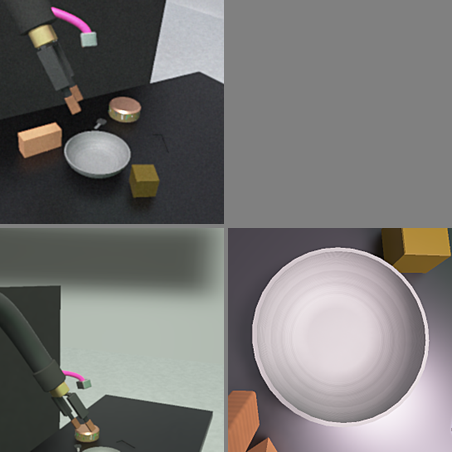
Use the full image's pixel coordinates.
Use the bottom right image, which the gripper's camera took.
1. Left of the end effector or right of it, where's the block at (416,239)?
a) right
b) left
a
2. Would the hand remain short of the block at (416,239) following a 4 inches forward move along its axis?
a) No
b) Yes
b
